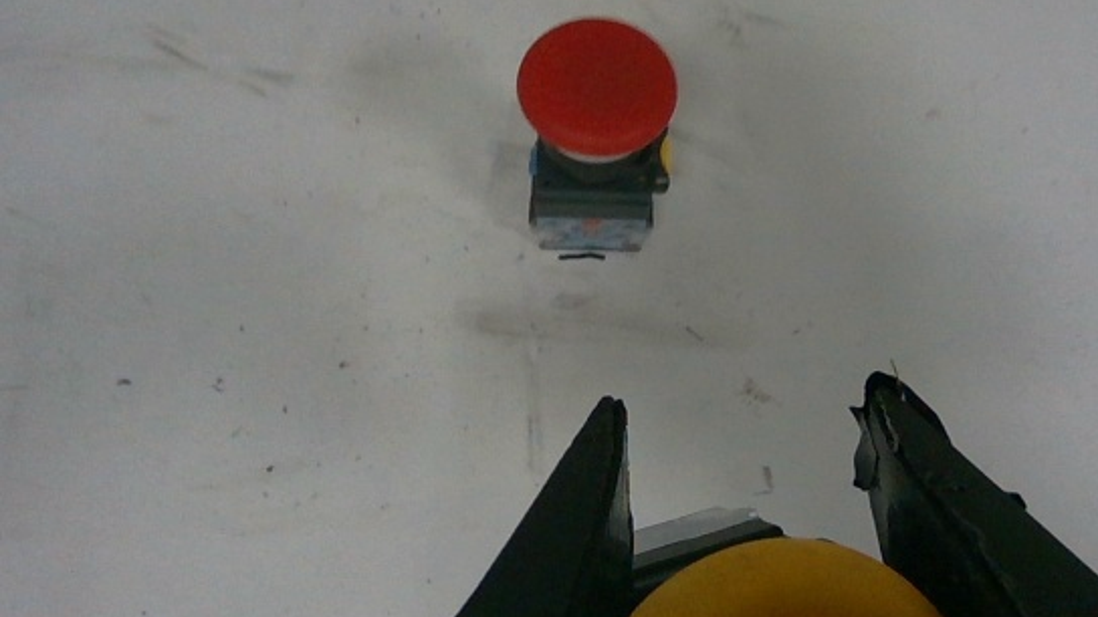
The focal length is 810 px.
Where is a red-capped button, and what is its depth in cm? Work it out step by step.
Location: (594, 81)
Endpoints: (517, 88), (677, 88)
Size in the image = 677 - 517 = 160 px
Actual size: about 3.9 cm
Depth = focal length * actual size / size in the image = 810 * 3.9 / 160 = 19.7 cm
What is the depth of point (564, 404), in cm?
24.0
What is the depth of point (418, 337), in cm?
24.4
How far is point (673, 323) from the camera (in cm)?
25.3
